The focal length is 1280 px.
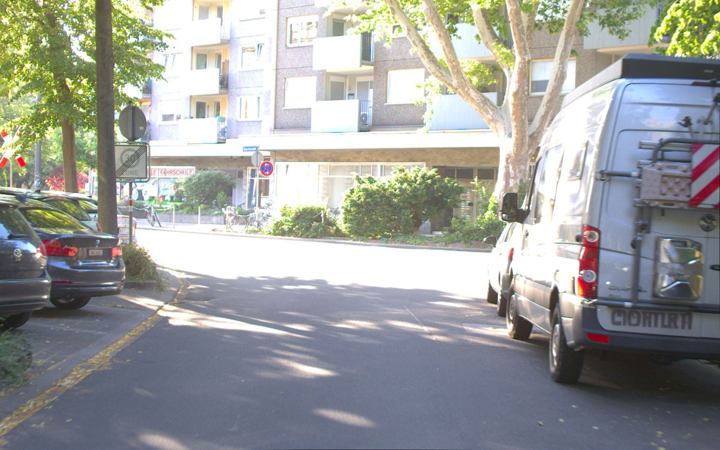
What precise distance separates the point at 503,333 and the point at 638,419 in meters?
5.74

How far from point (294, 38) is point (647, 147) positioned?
50.0m

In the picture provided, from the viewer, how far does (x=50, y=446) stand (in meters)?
7.95

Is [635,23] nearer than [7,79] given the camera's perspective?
No

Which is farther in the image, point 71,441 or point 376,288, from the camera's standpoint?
point 376,288

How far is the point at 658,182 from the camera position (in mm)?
9828

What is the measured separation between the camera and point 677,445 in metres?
8.71

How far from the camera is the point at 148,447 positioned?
316 inches

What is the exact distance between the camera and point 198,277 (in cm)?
2417

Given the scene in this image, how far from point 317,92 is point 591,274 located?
48.6m

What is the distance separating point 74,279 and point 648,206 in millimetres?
7655

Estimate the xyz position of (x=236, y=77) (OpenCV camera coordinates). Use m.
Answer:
(-6.94, -8.12, 73.39)

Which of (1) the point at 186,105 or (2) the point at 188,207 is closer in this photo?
(2) the point at 188,207

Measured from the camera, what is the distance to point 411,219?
42188 millimetres

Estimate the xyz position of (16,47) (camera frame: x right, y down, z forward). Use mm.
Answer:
(-9870, -4980, 37151)

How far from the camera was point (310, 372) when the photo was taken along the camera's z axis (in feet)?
37.6

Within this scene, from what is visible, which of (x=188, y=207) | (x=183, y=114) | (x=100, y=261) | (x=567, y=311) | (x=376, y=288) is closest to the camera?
(x=567, y=311)

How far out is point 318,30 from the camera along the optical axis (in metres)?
60.9

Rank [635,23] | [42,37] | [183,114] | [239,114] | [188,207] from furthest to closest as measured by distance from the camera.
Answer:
[183,114]
[239,114]
[188,207]
[635,23]
[42,37]

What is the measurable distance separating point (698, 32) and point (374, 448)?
12631mm

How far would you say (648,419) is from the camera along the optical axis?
381 inches

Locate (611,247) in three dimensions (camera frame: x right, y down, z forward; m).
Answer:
(2.00, 0.21, 10.13)

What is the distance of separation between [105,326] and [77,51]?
2038 centimetres
